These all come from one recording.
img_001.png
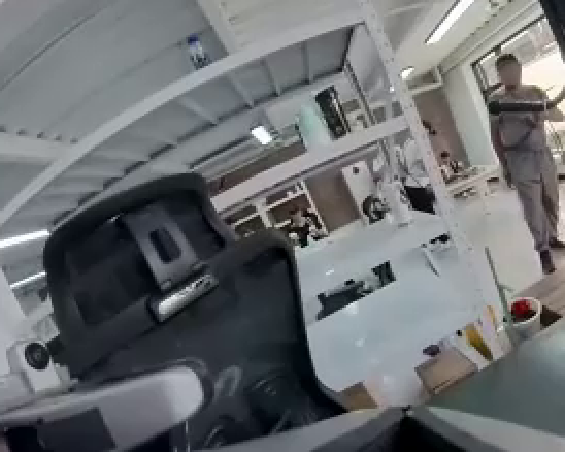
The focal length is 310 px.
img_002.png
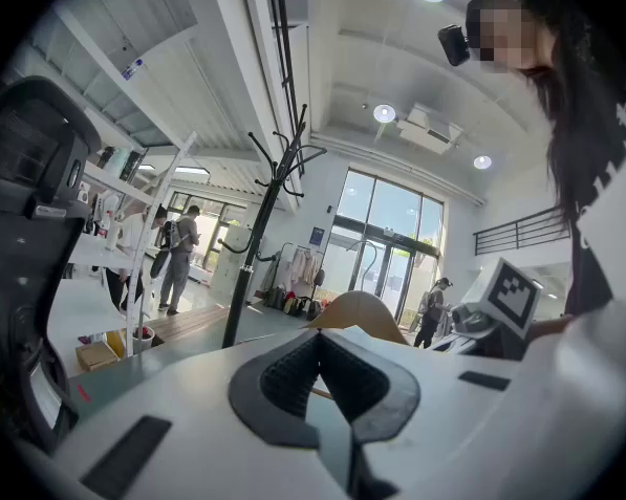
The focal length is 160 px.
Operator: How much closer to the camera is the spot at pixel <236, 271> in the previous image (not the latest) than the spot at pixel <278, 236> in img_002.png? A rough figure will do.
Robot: 345 centimeters
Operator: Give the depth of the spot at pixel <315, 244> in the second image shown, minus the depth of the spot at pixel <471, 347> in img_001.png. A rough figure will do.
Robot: 251 centimeters
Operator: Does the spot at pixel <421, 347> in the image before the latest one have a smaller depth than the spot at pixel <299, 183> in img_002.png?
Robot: yes
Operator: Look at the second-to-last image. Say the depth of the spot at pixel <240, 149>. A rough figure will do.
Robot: 545 centimeters
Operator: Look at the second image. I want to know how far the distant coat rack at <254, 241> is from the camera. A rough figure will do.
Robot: 61 centimeters
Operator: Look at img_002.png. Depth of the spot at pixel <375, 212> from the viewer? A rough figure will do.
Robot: 440 centimeters
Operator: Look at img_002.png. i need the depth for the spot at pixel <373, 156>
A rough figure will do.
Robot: 401 centimeters
